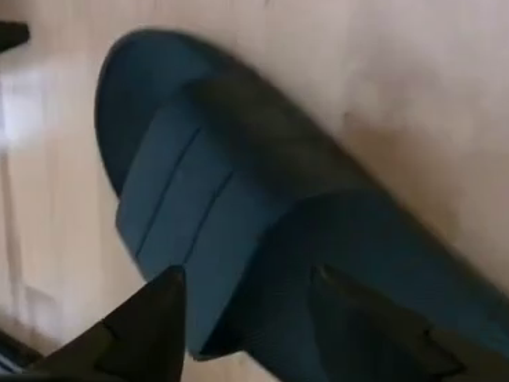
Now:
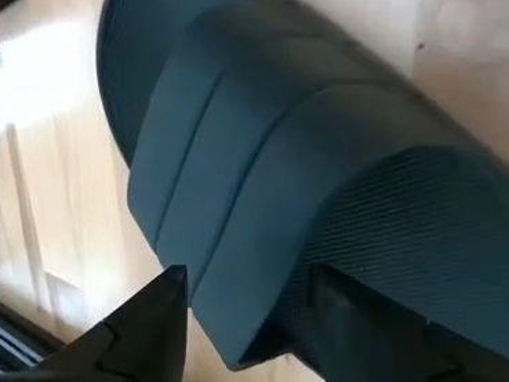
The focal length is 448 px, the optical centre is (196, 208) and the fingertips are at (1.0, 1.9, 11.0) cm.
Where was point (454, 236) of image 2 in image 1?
[363, 258]
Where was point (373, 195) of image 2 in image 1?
[307, 226]
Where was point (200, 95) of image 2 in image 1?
[181, 143]
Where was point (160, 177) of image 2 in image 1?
[144, 205]
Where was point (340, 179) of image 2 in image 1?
[283, 212]
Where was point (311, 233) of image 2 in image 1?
[260, 252]
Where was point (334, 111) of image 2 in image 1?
[280, 160]
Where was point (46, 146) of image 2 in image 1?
[36, 171]
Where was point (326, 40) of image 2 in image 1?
[277, 107]
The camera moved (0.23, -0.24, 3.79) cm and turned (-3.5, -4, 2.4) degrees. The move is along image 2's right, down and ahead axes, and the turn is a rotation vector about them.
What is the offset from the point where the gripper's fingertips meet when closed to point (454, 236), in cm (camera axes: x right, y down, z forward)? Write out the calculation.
Match in image 1: (363, 258)
Lens distortion: small
With the camera's turn undone = (363, 258) rotated by (3.5, 4, -2.4) degrees = (400, 224)
Shift in x = 400 − 454 = -54 px
Pixels from centre = 400 − 196 = 204 px
Depth = (focal length × move right − pixels from centre × move ahead) ÷ shift = (448 × 0.23 − 204 × 3.79) ÷ (-54) = (103.04 − 773.16) ÷ (-54) = -670.12 ÷ (-54) = 12.4 cm
Right of the camera = (x − centre x) × depth ÷ focal length = (454 − 196) × 12.4 ÷ 448 = 7.1 cm
Down from the camera = (y − centre y) × depth ÷ focal length = (236 − 208) × 12.4 ÷ 448 = 0.8 cm
Offset = (right, down, depth) − fingertips = (7.1, 0.8, 12.4) − (1.0, 1.9, 11.0) = (6.1, -1.1, 1.4) cm
If I closed now, would that point be between the fingertips? no
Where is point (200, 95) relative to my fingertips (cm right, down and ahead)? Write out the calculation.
Match in image 1: (181, 143)
Lens distortion: small
With the camera's turn undone = (181, 143) rotated by (3.5, 4, -2.4) degrees = (209, 115)
Shift in y = 115 − 95 = 20 px
Pixels from centre = 115 − 208 = -93 px
Depth = (focal length × move down − pixels from centre × move ahead) ÷ shift = (448 × (-0.24) − (-93) × 3.79) ÷ 20 = (-107.52 − (-352.47)) ÷ 20 = 244.95 ÷ 20 = 12.2 cm
Right of the camera = (x − centre x) × depth ÷ focal length = (200 − 196) × 12.2 ÷ 448 = 0.1 cm
Down from the camera = (y − centre y) × depth ÷ focal length = (95 − 208) × 12.2 ÷ 448 = -3.1 cm
Offset = (right, down, depth) − fingertips = (0.1, -3.1, 12.2) − (1.0, 1.9, 11.0) = (-0.9, -5.0, 1.2) cm
If I closed now, would that point be between the fingertips? no
